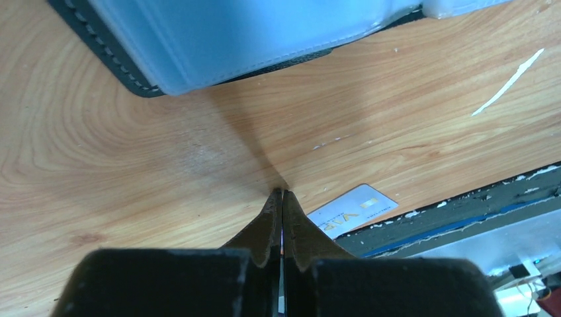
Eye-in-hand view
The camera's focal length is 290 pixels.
Question: Say which is more distant from the camera: pixel (448,239) or pixel (245,203).
Answer: pixel (448,239)

Question: Find the depth of pixel (97,15). In centimeters, please. Leave out the unit.
Answer: 6

Question: Estimate the camera's range to pixel (206,224). In centimeters, please. Leave out the unit.
Answer: 16

Question: How far off is pixel (450,147) from whoever took this picture? In centimeters, please. Leave out the unit.
Answer: 15

Question: For this image, determine the depth of pixel (22,86). In centimeters, please. Leave out the unit.
Answer: 8

Question: Please report the distance between the lens and pixel (178,228). In centimeters, please. Leave out the unit.
Answer: 16

